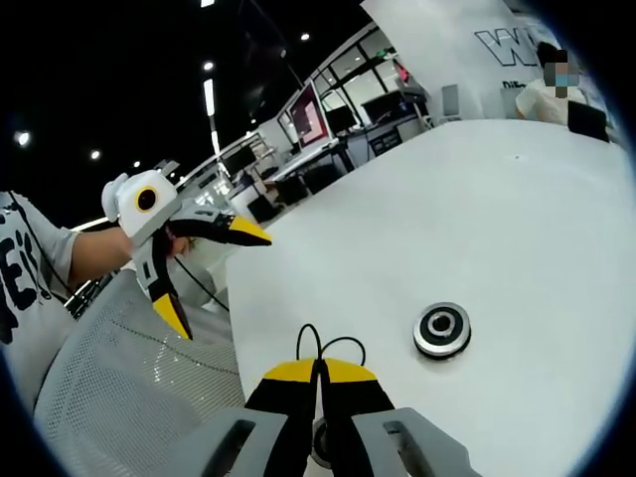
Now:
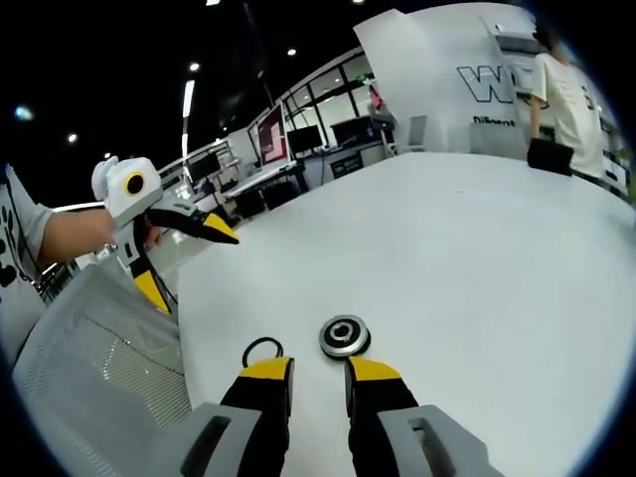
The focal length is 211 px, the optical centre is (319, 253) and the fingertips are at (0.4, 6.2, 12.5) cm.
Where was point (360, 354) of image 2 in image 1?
[458, 352]
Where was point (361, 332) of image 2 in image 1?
[463, 326]
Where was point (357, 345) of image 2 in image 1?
[459, 343]
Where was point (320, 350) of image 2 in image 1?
[414, 346]
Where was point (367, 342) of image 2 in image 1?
[468, 339]
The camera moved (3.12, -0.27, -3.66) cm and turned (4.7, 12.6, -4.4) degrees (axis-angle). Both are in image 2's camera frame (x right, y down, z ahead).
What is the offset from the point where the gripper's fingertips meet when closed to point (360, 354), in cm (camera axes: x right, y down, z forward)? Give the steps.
In image 1: (458, 352)
Lens distortion: too large to triangulate
Estimated depth ≈ 16.1 cm
Right of the camera ≈ 3.4 cm
Down from the camera ≈ 8.5 cm
From the fingertips = (right, down, depth) - fingertips = (3.4, 8.5, 16.1) - (0.4, 6.2, 12.5) = (3.0, 2.3, 3.6) cm
Would closing now pinch that exact spot? no
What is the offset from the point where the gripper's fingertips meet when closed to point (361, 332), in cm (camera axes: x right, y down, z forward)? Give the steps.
In image 1: (463, 326)
Lens distortion: too large to triangulate
Estimated depth ≈ 16.2 cm
Right of the camera ≈ 3.4 cm
Down from the camera ≈ 6.4 cm
From the fingertips = (right, down, depth) - fingertips = (3.4, 6.4, 16.2) - (0.4, 6.2, 12.5) = (3.0, 0.2, 3.7) cm
Would closing now pinch that exact spot? no
